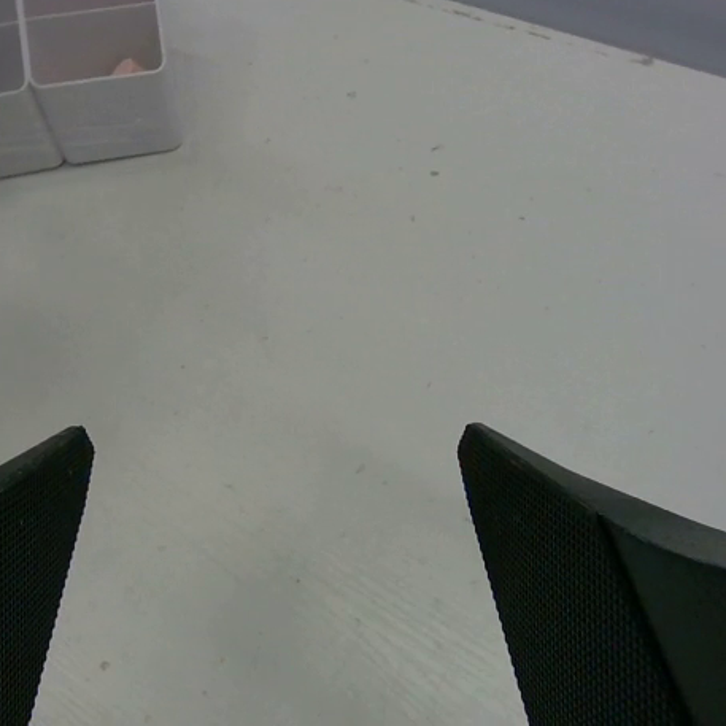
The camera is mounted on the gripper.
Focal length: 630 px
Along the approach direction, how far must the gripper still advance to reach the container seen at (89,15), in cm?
Around 37.5 cm to go.
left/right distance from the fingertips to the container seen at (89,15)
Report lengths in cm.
Roughly 13.2 cm to the left.
